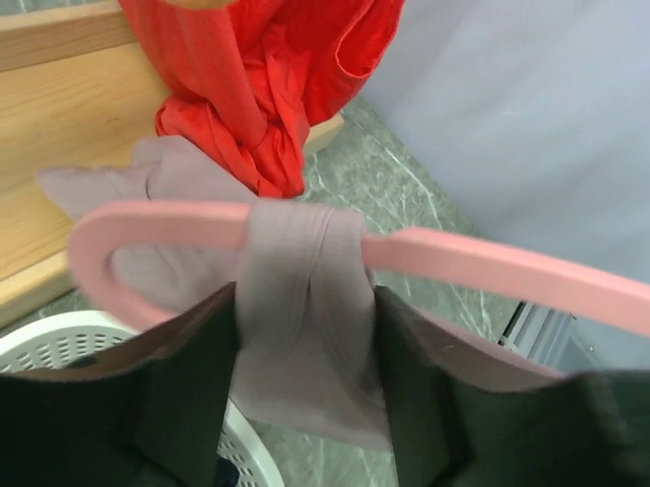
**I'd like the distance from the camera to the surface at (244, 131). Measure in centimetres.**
That's 33.9 cm.

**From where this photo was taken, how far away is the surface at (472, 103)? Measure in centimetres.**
54.9 cm or so.

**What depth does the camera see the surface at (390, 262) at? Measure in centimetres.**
Roughly 12.2 cm.

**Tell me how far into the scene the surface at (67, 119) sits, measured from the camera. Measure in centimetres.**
The camera is 39.6 cm from the surface at (67, 119).

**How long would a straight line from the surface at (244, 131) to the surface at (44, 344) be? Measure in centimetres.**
Just about 21.8 cm.

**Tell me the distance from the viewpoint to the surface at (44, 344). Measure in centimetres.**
It's about 26.8 cm away.

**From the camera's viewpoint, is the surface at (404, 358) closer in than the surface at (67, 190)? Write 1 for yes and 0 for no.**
1

